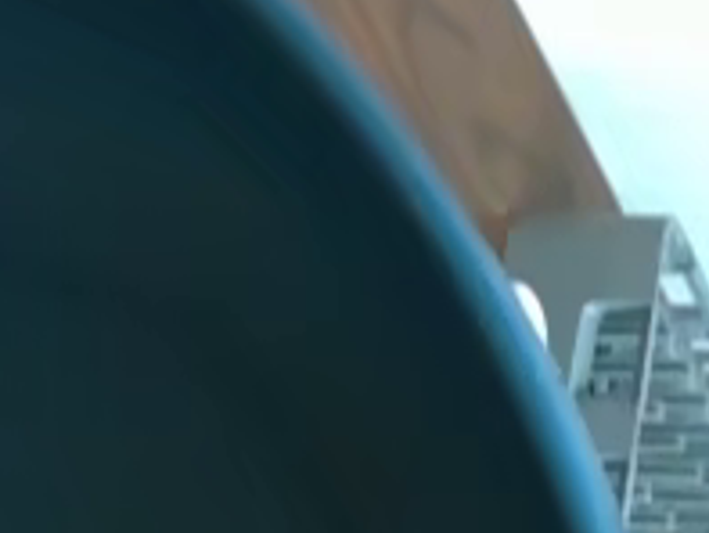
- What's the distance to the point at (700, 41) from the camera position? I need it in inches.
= 28.8
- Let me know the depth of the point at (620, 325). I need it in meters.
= 0.663
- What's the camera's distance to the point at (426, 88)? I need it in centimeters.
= 64.8
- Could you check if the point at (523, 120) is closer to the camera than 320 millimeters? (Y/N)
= N.
